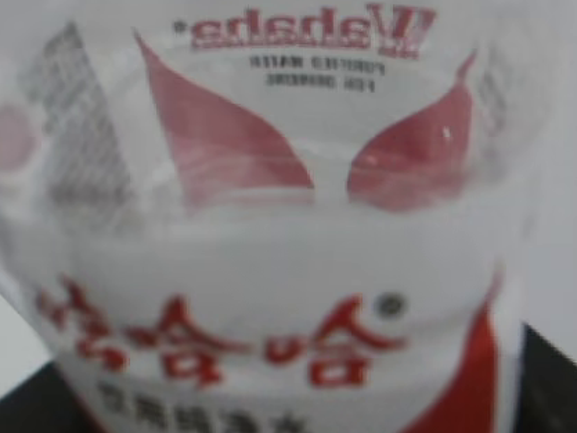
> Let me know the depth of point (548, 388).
0.082 m
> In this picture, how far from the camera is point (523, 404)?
0.080 m
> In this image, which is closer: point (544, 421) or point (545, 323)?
point (544, 421)
